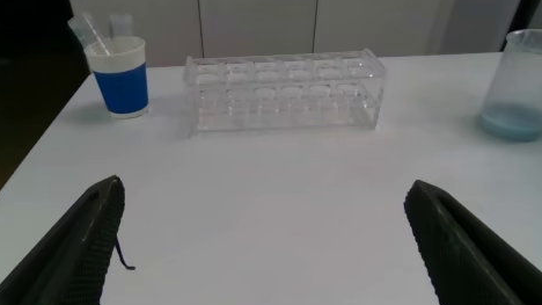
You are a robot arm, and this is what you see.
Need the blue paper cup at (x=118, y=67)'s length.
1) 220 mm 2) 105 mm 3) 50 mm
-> 2)
